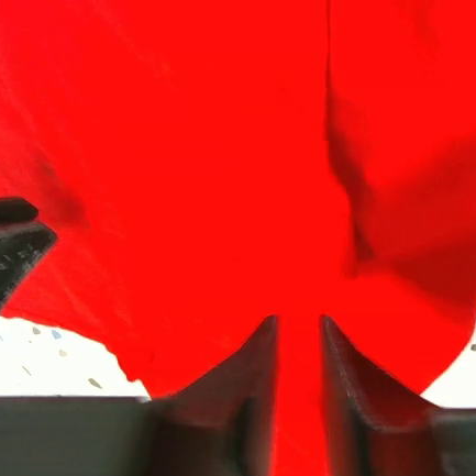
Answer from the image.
How far should I advance the hand so its fingertips are level with the red cloth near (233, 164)?
[1] 5.3 cm
[2] 2.4 cm
1
Determine whether the red cloth is positioned to the right of the gripper in the frame.
[1] Yes
[2] No
2
